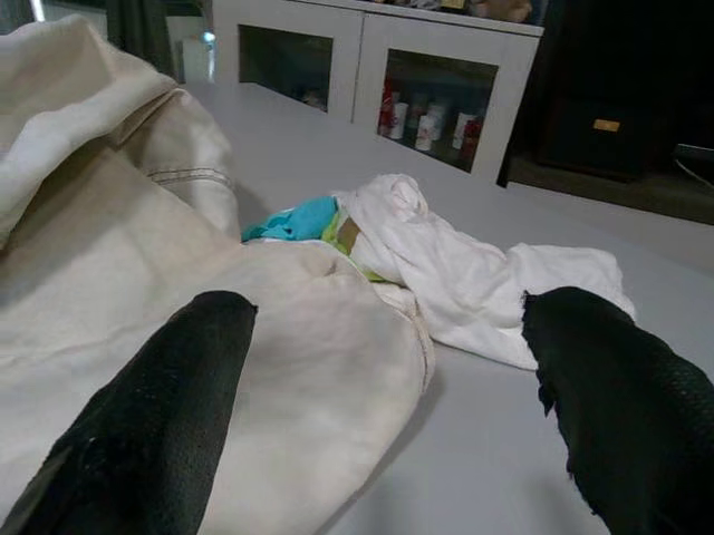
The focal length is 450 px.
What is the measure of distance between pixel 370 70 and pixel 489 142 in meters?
0.318

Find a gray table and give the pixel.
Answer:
[490,447]

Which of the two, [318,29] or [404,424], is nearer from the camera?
[404,424]

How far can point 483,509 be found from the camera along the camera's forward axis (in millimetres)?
203

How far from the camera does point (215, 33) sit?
1.077m

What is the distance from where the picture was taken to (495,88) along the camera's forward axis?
976 mm

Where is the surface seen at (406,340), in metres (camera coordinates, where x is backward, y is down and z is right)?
(-0.234, 0.042, 0.026)

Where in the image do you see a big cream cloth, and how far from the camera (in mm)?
[167, 279], 216 mm

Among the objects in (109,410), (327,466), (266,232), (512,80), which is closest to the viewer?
(109,410)

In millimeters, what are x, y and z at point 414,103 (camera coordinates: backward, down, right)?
(-1075, -375, 140)

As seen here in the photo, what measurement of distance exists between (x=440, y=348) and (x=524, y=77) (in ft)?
2.767

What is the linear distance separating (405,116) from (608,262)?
0.804 meters

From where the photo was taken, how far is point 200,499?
0.237 ft

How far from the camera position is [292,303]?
0.687ft

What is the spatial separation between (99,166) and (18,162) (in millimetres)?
45

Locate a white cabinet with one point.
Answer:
(368, 57)

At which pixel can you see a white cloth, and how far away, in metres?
(469, 279), 0.322 metres

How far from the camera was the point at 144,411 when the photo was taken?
0.061 m

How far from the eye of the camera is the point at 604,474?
7.4cm

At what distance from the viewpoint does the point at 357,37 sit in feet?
3.282

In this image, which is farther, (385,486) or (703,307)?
(703,307)
